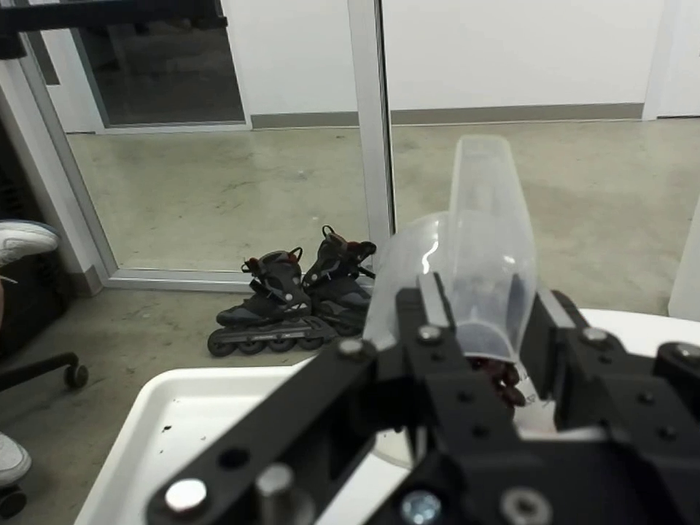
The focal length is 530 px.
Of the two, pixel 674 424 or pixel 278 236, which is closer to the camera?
pixel 674 424

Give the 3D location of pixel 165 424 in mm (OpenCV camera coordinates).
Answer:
(-169, 148, 501)

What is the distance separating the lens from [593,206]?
89.62 inches

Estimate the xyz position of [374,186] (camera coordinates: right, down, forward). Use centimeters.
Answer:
(7.7, -23.6, 165.1)

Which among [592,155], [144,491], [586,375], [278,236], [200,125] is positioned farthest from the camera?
[200,125]

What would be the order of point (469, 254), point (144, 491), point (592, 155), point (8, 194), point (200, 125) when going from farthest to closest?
point (200, 125), point (592, 155), point (8, 194), point (144, 491), point (469, 254)

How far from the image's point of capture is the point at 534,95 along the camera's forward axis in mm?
3112

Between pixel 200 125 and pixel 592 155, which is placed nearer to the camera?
pixel 592 155

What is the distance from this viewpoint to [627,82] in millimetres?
2943

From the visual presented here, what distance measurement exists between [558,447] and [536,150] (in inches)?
118.06

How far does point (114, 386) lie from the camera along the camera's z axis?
65.44 inches

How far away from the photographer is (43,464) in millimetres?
1429

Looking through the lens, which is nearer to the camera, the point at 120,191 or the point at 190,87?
the point at 120,191

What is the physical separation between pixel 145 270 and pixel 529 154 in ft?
6.482

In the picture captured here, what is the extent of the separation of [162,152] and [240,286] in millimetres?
1790

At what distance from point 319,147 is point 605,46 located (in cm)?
169.8

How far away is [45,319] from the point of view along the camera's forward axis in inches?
76.80

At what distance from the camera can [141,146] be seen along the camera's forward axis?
140.94 inches

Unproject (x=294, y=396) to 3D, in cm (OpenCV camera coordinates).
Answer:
(-1.1, 2.7, 10.7)

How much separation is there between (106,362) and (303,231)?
946mm

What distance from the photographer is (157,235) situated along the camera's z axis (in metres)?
2.497

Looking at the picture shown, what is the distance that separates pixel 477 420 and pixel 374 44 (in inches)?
58.71

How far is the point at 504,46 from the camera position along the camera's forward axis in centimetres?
300.2
